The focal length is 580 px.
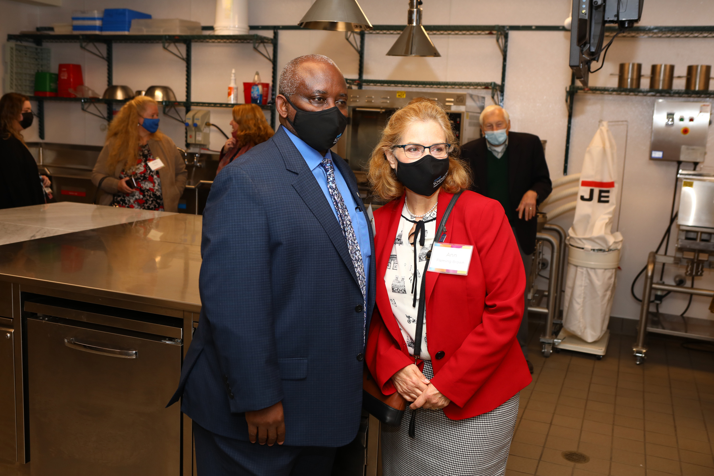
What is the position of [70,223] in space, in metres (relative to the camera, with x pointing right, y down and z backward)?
(-1.51, -0.08, -3.05)

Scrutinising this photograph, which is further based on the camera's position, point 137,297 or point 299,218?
point 137,297

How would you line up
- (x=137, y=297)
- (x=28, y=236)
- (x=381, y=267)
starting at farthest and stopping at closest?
1. (x=28, y=236)
2. (x=137, y=297)
3. (x=381, y=267)

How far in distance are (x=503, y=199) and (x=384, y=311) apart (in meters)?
2.38

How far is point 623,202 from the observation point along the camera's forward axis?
4578 mm

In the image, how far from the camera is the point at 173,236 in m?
2.86

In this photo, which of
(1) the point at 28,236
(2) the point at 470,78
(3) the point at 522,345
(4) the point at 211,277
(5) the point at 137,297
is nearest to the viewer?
(4) the point at 211,277

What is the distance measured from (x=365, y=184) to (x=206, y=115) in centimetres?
173

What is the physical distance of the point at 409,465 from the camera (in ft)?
5.16

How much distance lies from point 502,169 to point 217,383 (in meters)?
2.76

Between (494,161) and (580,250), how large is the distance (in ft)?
3.02

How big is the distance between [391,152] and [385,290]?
0.37 meters

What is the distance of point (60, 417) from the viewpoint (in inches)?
81.1

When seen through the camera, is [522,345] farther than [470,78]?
No

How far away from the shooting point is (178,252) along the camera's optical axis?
8.29 ft

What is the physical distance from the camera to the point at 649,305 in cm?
407

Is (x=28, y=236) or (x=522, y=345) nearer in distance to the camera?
(x=28, y=236)

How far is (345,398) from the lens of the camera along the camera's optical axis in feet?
4.67

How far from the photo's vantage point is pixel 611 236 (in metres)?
3.94

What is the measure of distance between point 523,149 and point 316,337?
107 inches

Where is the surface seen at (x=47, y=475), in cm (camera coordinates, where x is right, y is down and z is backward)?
(-115, 88, -215)

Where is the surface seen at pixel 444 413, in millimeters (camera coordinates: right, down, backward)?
(225, 452, -1486)

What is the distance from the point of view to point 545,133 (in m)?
4.75
